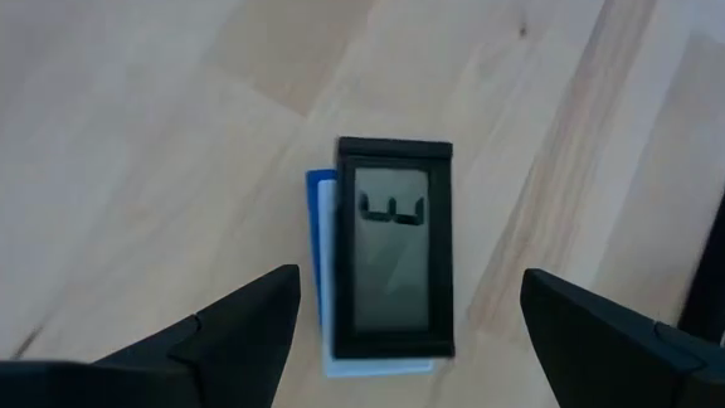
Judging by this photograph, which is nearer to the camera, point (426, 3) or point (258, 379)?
point (258, 379)

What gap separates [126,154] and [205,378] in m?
0.12

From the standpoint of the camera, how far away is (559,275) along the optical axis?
6.86 inches

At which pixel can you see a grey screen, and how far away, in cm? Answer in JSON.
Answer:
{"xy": [393, 246], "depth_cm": 12.0}

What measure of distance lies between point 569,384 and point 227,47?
16.4 cm

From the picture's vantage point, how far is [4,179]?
0.484ft

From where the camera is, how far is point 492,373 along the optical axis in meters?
0.16

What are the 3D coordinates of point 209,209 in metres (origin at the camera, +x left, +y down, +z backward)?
(0.058, 0.002, -0.157)

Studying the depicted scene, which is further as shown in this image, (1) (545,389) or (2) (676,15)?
(2) (676,15)

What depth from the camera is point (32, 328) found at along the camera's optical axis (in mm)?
142

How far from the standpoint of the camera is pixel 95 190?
15.2 cm

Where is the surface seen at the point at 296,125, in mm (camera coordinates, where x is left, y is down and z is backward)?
(27, -32, -166)

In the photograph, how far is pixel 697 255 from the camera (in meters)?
0.19

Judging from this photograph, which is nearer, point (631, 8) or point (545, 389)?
point (545, 389)

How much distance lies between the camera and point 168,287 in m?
0.15

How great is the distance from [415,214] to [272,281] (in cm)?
4.8

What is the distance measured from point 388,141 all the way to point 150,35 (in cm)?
11.0

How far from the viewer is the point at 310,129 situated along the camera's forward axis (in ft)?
0.55
